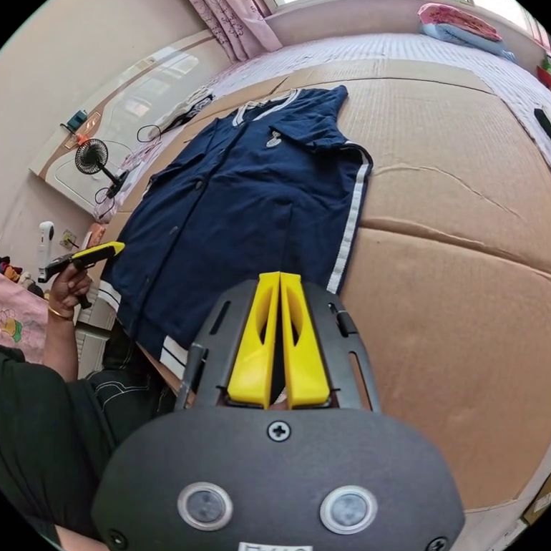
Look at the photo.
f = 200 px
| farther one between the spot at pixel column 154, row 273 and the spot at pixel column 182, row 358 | The spot at pixel column 154, row 273. |
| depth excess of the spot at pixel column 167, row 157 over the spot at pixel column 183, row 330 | 52.7 centimeters. |
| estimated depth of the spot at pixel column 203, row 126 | 80.1 centimeters. |
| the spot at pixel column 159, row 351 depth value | 34.1 centimeters. |
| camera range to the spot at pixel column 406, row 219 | 25.0 centimeters. |
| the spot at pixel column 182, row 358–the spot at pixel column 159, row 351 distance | 7.8 centimeters. |
